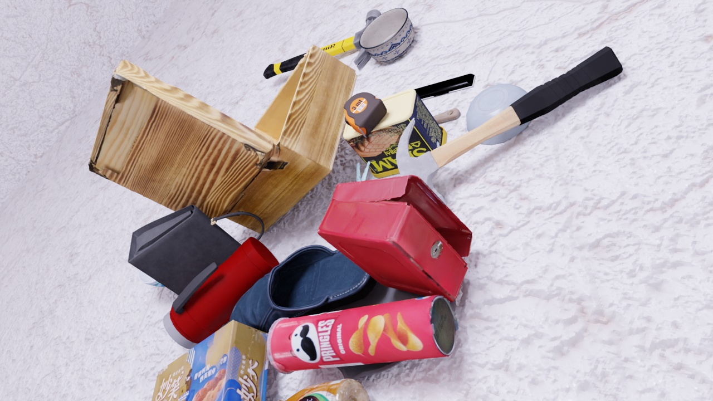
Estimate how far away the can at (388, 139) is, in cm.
82.5
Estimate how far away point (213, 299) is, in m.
0.807
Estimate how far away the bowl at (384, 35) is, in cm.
106.0
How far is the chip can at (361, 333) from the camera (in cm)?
61.8
